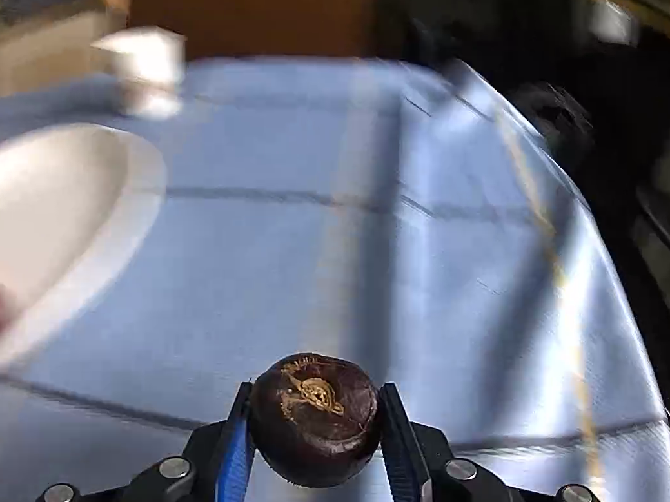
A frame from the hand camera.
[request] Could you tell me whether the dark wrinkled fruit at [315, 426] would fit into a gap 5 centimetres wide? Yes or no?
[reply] Yes.
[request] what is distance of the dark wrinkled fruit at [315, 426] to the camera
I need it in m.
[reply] Roughly 0.100 metres.
